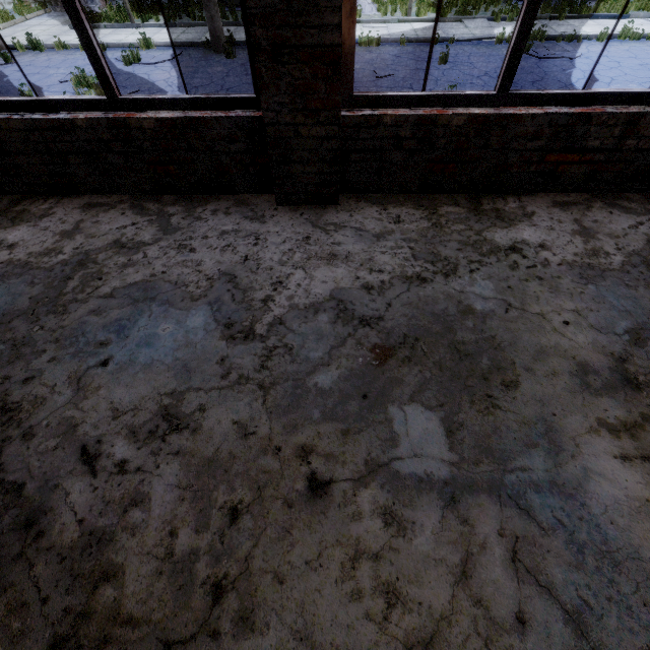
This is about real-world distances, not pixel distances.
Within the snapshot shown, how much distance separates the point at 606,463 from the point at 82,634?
246 centimetres

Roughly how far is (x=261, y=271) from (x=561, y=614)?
8.12 feet

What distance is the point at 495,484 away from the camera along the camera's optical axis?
62.6 inches

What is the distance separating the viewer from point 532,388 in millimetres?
1899

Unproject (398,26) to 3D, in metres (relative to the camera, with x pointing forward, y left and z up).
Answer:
(12.68, -2.87, 11.63)

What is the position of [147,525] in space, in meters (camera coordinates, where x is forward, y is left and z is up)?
(1.51, 0.82, -0.93)

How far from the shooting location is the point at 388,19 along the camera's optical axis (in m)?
13.0

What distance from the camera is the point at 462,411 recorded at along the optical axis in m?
1.82

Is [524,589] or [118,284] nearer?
[524,589]

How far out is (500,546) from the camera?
144 cm

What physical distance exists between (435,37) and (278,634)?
1498 centimetres

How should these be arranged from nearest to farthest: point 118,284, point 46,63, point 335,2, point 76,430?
1. point 76,430
2. point 335,2
3. point 118,284
4. point 46,63

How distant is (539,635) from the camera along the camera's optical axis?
1.26m

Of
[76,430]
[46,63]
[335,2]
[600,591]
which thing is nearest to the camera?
[600,591]

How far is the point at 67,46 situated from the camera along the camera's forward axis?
11406 millimetres

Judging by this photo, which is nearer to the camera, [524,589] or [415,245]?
[524,589]

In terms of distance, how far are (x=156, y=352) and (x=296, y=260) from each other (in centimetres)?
122

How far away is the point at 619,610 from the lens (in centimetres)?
130

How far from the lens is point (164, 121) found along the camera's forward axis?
2.73 meters

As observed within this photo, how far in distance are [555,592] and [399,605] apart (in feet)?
2.12

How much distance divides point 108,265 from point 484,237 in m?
3.13

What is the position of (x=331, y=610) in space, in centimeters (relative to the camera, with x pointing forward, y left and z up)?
(132, -3, -116)

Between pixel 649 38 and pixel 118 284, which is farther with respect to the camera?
pixel 649 38
